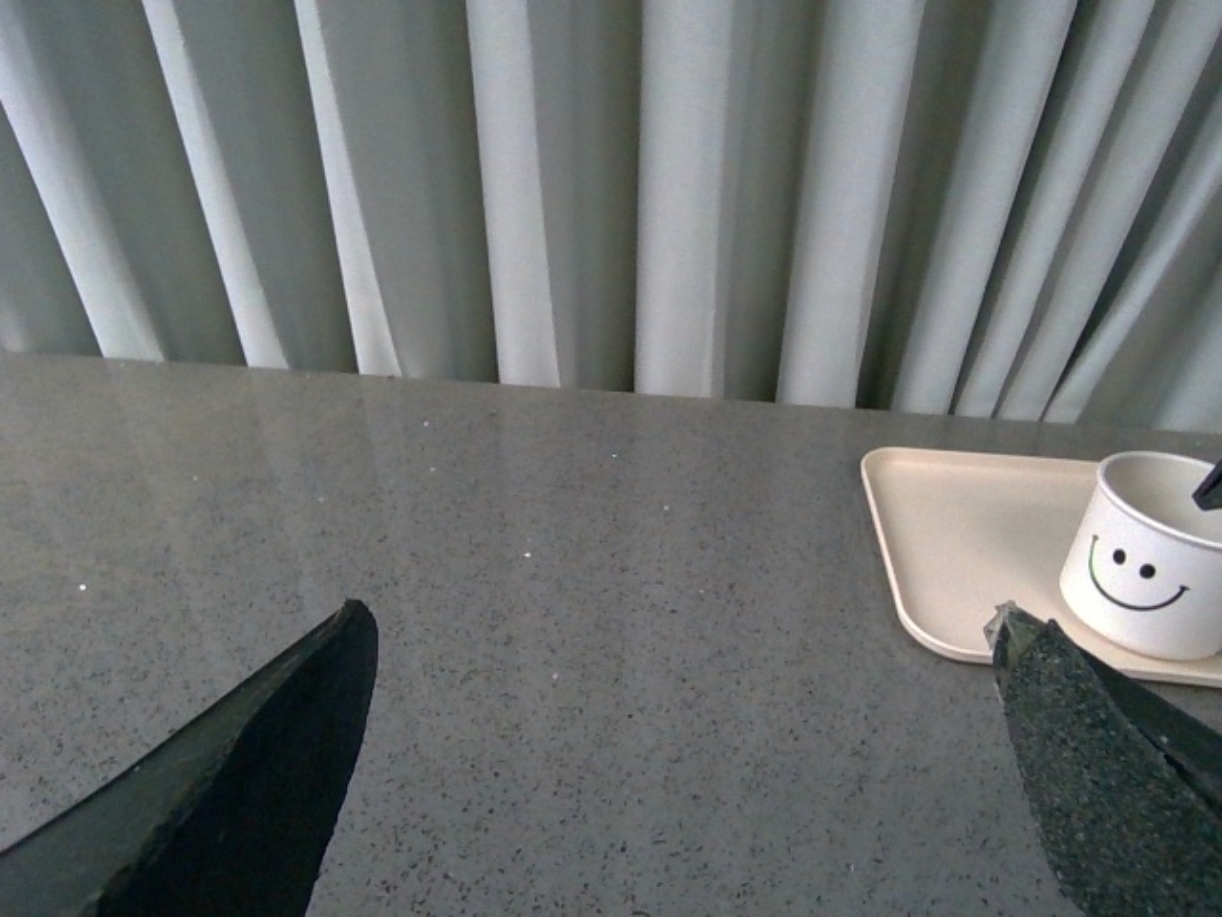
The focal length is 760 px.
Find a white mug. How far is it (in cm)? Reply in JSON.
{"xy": [1142, 564], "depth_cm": 40.1}
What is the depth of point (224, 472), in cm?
58.7
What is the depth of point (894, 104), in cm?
54.9
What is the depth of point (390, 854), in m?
0.32
